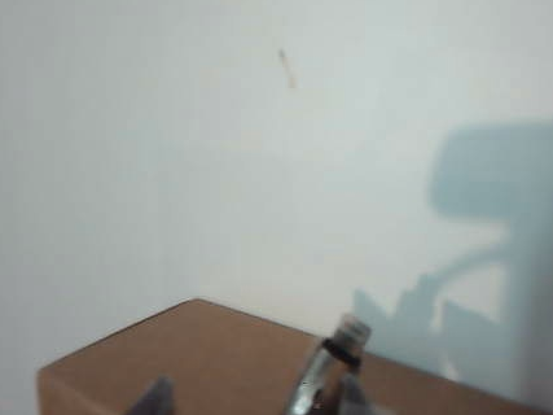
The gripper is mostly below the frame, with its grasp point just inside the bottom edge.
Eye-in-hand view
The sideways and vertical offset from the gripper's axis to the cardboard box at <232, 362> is 17 mm to the left and 63 mm down.
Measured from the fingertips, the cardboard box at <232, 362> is 92 mm away.
